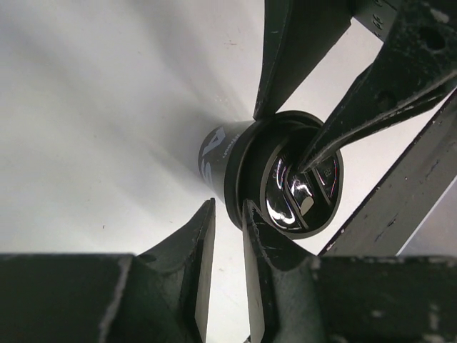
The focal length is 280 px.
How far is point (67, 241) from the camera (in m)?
0.22
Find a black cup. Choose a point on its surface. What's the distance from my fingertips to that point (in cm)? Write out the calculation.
Where the fingertips would meet: at (227, 207), depth ~ 14.9 cm
Black cup: at (248, 158), depth ~ 17.5 cm
Ahead = object depth - fingertip depth = 17.5 - 14.9 = 2.6 cm
Right of the fingertips ~ 1.3 cm
Down from the fingertips ~ -2.7 cm
Straight-line distance = sqrt(ahead**2 + right**2 + down**2) = sqrt(2.6**2 + 1.3**2 + (-2.7)**2) = 4.0 cm
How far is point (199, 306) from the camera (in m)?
0.09
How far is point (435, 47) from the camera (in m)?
0.09
